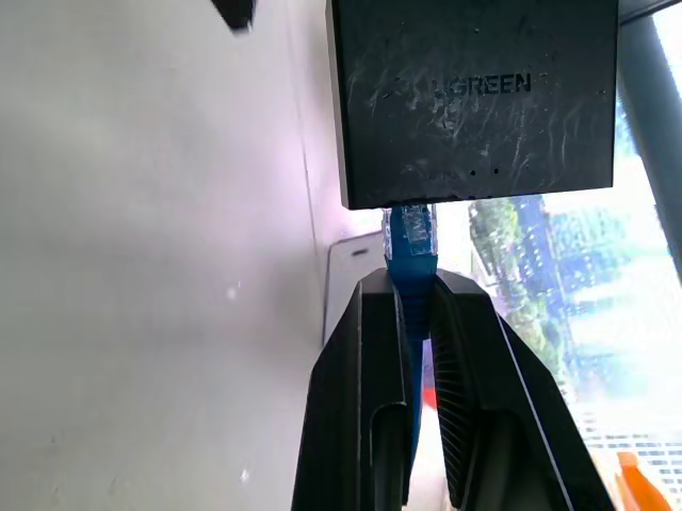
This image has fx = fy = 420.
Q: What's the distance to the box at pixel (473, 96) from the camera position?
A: Roughly 7.3 centimetres from the viewpoint.
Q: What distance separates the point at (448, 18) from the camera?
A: About 7.1 centimetres from the camera.
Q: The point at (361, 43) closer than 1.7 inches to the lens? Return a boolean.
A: false
